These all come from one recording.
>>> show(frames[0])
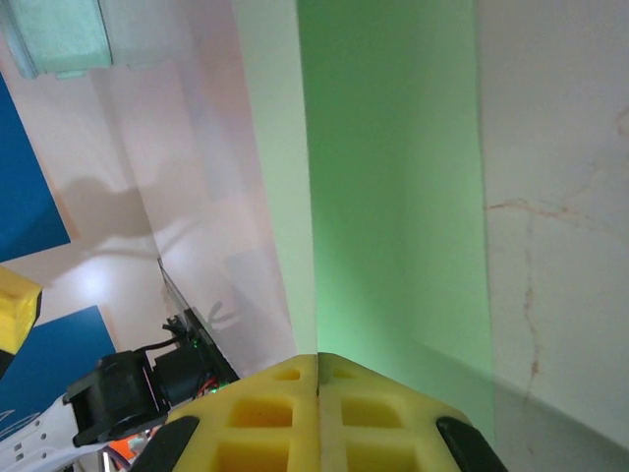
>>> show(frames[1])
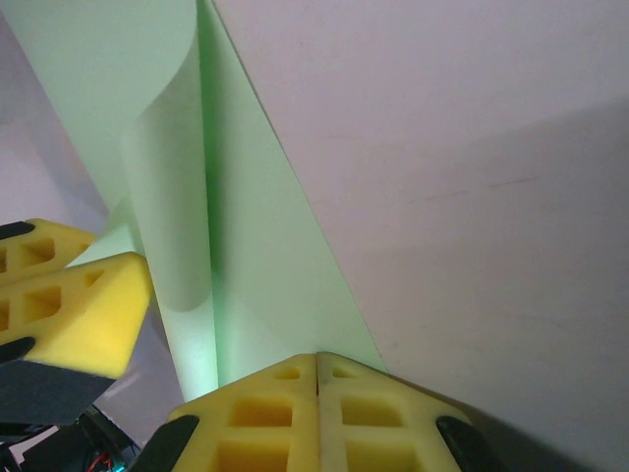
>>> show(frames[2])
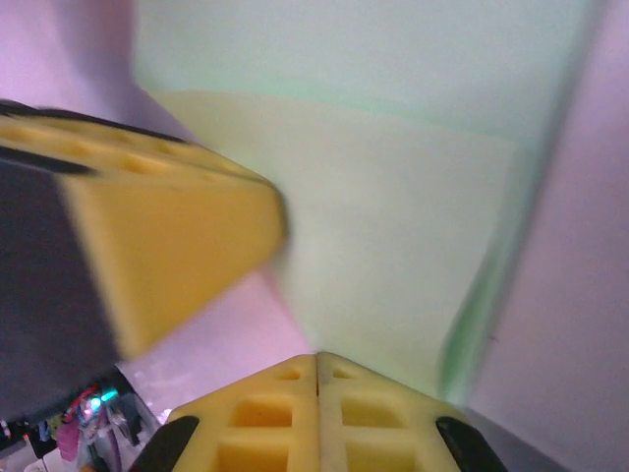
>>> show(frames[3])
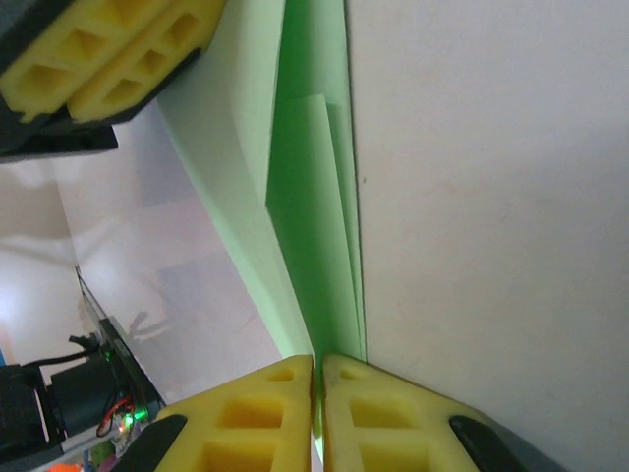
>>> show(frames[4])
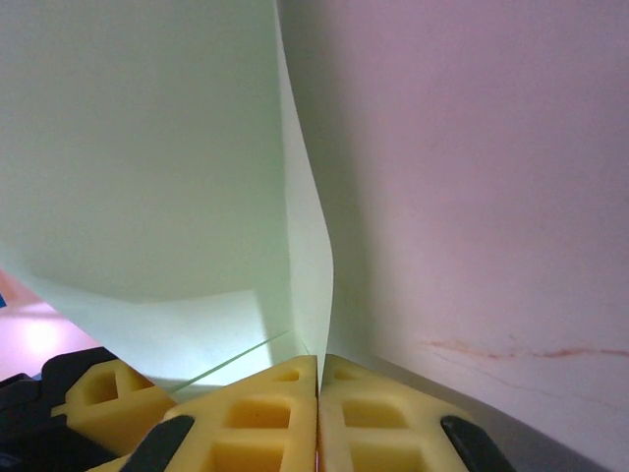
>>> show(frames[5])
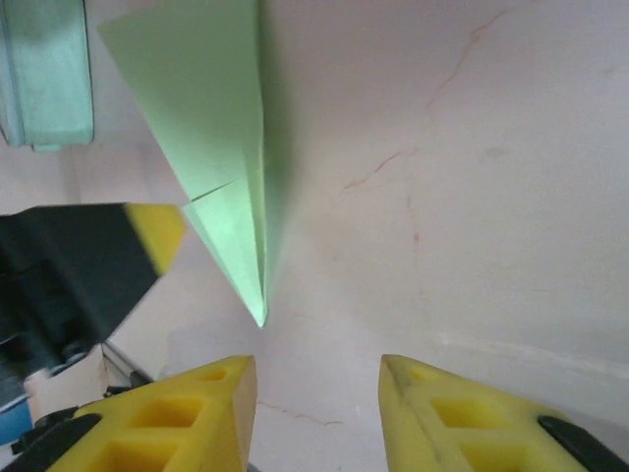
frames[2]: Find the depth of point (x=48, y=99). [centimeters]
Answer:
20.9
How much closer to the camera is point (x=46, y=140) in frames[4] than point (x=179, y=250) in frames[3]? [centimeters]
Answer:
8.3
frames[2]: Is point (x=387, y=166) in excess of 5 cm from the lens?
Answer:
Yes
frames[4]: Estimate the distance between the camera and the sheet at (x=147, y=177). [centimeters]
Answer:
9.4
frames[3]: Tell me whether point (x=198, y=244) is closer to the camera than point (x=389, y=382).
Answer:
No
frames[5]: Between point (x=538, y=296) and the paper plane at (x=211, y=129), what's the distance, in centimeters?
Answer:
17.7
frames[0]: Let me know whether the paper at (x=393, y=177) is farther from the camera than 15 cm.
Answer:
No
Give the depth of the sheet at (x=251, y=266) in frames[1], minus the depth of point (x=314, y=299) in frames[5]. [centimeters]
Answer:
-12.0
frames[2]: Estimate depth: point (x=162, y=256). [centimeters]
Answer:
6.8
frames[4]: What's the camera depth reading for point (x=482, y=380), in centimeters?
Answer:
6.9
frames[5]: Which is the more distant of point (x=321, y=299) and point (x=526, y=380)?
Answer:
point (x=321, y=299)
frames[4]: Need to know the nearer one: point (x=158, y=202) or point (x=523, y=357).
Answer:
point (x=523, y=357)
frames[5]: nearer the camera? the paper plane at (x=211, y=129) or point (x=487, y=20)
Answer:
point (x=487, y=20)
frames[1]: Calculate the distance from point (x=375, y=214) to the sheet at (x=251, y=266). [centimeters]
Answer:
4.2
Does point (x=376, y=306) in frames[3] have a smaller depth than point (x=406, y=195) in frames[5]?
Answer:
Yes
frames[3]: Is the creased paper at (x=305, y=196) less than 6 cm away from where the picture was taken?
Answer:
No
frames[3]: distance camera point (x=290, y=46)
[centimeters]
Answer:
7.9
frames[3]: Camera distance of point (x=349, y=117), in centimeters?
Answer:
7.2
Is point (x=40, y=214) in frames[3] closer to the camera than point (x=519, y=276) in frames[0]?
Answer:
No
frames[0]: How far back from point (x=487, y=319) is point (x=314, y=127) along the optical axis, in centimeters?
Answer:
3.3
